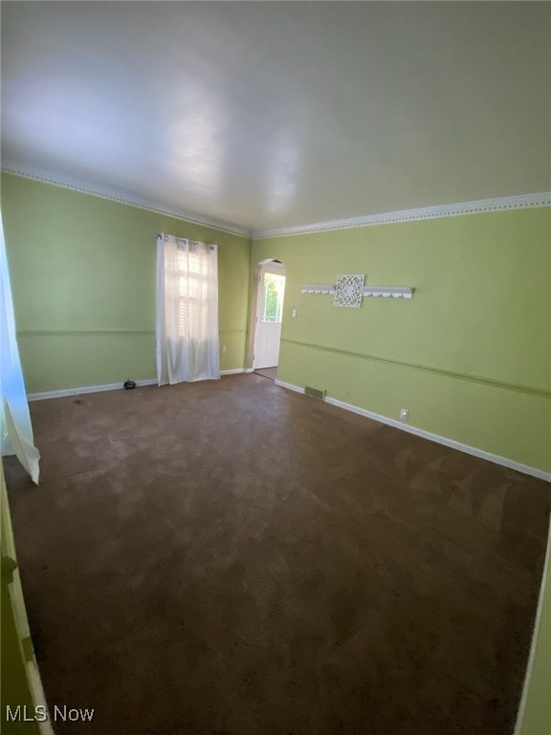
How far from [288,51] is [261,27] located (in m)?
0.16

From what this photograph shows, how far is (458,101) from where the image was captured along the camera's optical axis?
148cm

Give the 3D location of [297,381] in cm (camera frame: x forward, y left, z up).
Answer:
(461, -35, -23)

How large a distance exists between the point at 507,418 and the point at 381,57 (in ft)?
9.71

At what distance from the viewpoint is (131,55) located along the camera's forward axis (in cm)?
137

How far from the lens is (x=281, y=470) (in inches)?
95.7

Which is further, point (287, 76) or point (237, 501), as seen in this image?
point (237, 501)

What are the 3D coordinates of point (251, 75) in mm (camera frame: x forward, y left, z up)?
(1414, 121, 1454)

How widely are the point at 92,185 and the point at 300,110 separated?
9.44 ft

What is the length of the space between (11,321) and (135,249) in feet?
7.46

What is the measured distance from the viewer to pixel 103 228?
11.5 ft

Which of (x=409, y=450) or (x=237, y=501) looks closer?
(x=237, y=501)

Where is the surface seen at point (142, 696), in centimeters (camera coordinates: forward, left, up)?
(101, 47, -117)

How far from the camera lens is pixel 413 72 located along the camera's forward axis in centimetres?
132

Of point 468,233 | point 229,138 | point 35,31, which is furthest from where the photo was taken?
point 468,233

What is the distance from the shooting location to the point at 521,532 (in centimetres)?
196

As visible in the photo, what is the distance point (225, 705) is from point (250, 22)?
2592 millimetres

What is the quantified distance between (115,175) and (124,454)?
2.82 m

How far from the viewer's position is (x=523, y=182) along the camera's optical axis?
2.26m

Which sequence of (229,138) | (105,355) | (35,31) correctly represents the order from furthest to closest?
(105,355), (229,138), (35,31)

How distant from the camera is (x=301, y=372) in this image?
14.8 feet

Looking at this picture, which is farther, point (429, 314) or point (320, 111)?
point (429, 314)

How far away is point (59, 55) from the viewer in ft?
4.64
